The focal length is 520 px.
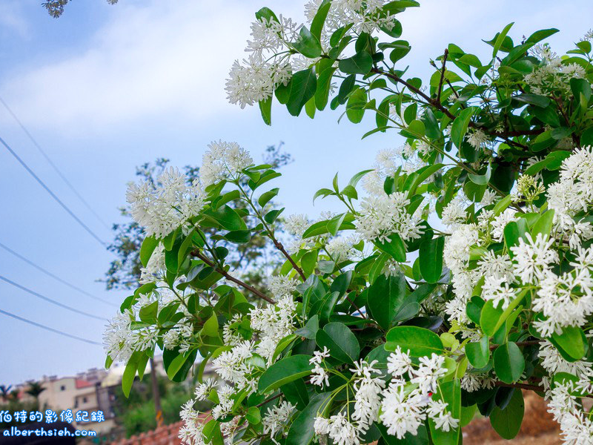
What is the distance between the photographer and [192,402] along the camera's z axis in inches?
40.1

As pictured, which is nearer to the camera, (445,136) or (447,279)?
(447,279)

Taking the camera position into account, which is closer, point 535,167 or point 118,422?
point 535,167

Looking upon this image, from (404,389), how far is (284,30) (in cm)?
66

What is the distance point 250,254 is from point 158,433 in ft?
8.08

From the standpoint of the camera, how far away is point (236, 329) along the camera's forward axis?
44.7 inches

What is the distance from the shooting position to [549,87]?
121cm

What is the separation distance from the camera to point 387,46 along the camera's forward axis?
1027mm

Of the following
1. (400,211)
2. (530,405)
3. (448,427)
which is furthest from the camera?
(530,405)

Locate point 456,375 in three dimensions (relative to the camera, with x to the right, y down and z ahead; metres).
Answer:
(0.18, 0.18, 0.60)

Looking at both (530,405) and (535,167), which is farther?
(530,405)

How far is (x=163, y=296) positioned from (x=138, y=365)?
0.16 meters

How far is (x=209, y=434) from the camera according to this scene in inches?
38.8

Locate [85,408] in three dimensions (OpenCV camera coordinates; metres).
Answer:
(-3.80, 3.34, 9.34)

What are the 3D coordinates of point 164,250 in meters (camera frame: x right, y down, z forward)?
(-0.27, 0.06, 1.05)

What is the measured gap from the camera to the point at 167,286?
1.15 meters

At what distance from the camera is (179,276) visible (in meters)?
1.15

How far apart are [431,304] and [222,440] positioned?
50 centimetres

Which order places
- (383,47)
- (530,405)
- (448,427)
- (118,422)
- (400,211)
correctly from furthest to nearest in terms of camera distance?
(118,422) → (530,405) → (383,47) → (400,211) → (448,427)

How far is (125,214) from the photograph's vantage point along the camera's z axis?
23.4 feet

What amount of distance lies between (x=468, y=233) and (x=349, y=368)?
0.27 m

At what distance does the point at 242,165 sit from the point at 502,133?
631 mm

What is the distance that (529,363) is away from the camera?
821 mm
